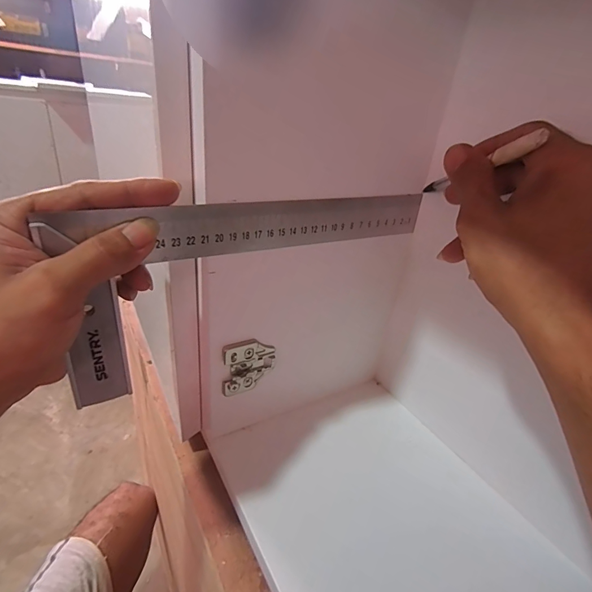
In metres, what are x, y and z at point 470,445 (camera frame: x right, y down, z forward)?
(0.161, 0.138, 0.334)

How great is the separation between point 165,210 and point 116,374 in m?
0.118

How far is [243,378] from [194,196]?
0.525 ft

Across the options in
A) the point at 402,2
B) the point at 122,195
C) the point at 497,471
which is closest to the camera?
the point at 122,195

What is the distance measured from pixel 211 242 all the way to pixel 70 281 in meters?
0.093

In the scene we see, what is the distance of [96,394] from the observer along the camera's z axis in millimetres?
249

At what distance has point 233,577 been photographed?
0.280 m

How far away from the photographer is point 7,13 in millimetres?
1781

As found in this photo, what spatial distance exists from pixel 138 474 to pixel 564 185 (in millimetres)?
1175

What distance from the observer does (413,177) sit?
0.329m

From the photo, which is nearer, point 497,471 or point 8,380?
point 8,380

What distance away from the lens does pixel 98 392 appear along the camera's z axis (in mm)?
248

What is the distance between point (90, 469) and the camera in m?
1.032

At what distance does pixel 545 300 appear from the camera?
0.583ft

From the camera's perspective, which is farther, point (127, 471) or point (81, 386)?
point (127, 471)

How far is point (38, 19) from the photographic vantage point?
6.158 ft

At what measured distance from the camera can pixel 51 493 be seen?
971 mm

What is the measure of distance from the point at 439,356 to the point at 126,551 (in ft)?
2.015

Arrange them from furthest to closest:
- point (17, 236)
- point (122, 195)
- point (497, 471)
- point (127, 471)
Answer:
point (127, 471)
point (497, 471)
point (122, 195)
point (17, 236)

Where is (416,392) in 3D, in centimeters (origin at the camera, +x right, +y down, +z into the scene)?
(12.7, 10.1, 38.1)

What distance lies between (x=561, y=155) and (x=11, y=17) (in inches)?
102.01

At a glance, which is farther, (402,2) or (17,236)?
(402,2)

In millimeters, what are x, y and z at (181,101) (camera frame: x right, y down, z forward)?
(-71, -119, 223)
